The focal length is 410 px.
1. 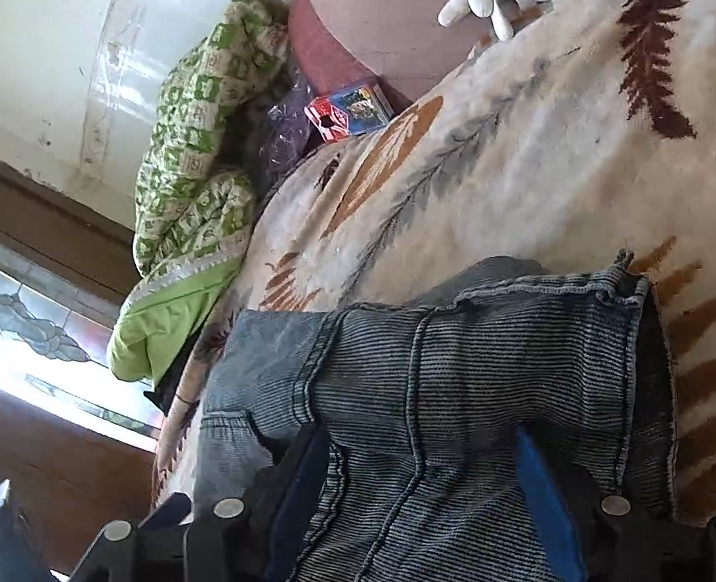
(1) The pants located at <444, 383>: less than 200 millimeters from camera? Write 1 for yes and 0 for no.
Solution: 1
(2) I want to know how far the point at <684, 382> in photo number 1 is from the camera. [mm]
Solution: 86 millimeters.
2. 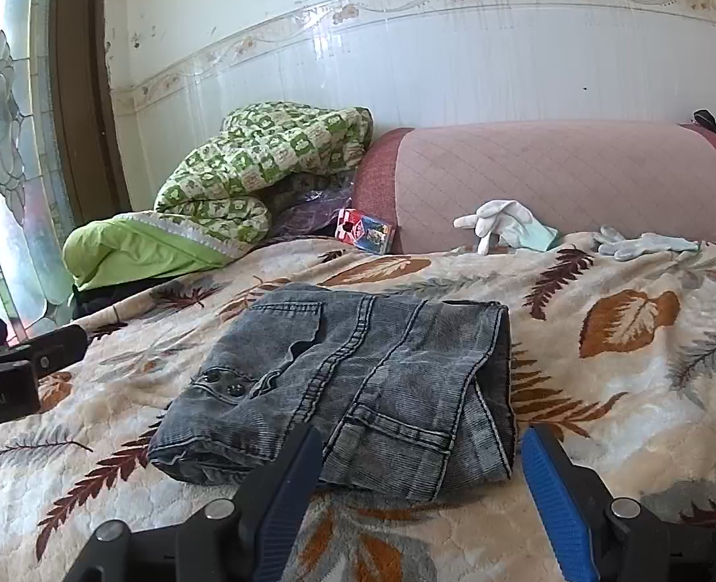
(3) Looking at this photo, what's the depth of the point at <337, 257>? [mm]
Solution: 682 millimeters.
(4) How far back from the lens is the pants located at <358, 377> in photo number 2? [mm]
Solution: 274 millimeters.
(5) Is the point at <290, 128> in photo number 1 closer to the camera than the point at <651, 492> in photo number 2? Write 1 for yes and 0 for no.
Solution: 0
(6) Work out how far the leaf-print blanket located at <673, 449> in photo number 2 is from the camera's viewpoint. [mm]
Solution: 167 millimeters.
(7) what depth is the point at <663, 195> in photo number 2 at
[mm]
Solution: 528 millimeters.
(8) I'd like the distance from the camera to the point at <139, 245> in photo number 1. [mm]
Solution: 569 millimeters.
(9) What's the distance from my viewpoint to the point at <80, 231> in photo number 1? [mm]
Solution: 1015 millimeters.
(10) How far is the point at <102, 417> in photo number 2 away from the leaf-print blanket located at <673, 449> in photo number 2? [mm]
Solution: 485 millimeters.
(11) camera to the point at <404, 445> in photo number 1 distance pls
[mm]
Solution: 127 millimeters.
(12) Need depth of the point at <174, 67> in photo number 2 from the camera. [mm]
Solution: 1039 millimeters.
